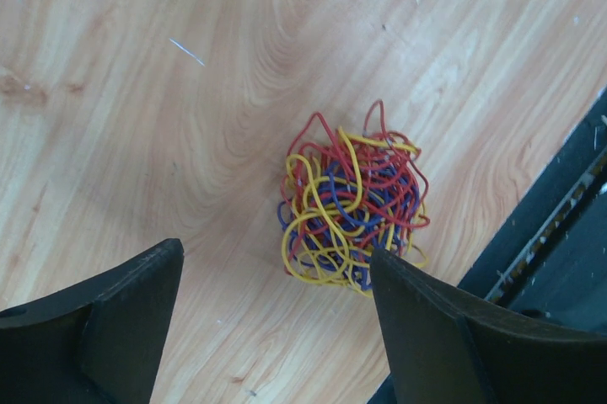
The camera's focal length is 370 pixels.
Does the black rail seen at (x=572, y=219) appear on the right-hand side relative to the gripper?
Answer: Yes
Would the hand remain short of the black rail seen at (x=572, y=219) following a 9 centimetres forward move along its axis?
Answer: No
